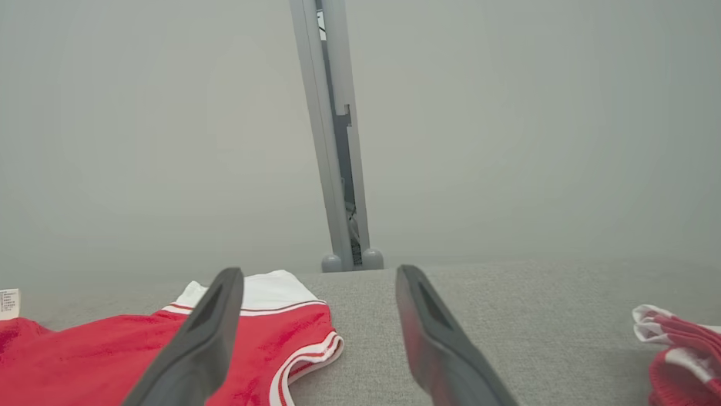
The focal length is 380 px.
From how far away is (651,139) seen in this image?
0.62 m

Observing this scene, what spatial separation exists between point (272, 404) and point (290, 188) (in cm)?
48.5

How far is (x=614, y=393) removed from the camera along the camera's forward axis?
234 mm

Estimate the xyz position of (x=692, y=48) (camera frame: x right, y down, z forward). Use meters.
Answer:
(0.453, -0.210, 0.577)

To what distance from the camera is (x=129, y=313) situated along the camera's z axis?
1.192 feet

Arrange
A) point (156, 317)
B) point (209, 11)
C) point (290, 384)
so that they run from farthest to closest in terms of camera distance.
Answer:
point (209, 11) → point (156, 317) → point (290, 384)

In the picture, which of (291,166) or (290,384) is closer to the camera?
(290,384)

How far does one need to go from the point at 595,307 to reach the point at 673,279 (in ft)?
0.30

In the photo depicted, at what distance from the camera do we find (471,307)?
327mm

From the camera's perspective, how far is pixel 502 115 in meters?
0.62

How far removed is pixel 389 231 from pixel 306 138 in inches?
8.67

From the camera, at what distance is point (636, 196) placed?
0.65 metres

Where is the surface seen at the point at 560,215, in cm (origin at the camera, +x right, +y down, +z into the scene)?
(32.9, 2.2, 66.8)

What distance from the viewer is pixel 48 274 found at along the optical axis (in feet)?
2.36

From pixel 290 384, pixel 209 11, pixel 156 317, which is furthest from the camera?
pixel 209 11

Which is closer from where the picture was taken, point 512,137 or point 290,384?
point 290,384

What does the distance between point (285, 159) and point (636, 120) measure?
1.763 ft

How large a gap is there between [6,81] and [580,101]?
0.94 m

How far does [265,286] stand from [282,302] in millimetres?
45

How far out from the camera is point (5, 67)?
594mm

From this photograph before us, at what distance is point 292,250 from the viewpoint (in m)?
0.70

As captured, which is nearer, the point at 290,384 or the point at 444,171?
the point at 290,384

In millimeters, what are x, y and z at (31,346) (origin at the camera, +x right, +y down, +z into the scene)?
(-295, 127, 292)
